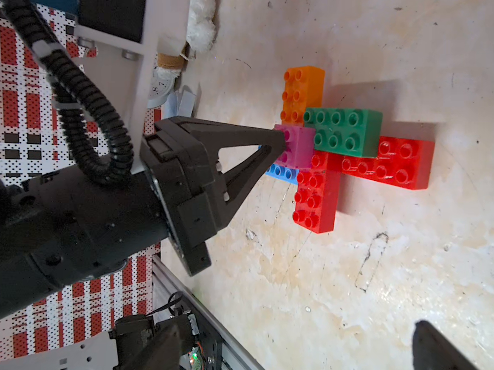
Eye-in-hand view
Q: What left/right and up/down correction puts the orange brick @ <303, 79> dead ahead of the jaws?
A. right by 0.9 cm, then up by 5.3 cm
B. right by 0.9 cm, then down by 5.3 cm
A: A. right by 0.9 cm, then up by 5.3 cm
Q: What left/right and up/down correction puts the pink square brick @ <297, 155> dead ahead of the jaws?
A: Right by 0.4 cm, then up by 0.5 cm
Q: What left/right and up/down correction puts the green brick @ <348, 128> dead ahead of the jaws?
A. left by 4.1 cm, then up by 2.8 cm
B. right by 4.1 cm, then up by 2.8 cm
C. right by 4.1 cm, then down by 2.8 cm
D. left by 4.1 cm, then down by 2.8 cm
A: B. right by 4.1 cm, then up by 2.8 cm
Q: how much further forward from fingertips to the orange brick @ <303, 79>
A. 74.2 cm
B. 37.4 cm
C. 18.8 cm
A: C. 18.8 cm
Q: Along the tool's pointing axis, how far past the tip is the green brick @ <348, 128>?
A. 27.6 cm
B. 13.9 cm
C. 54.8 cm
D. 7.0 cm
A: B. 13.9 cm
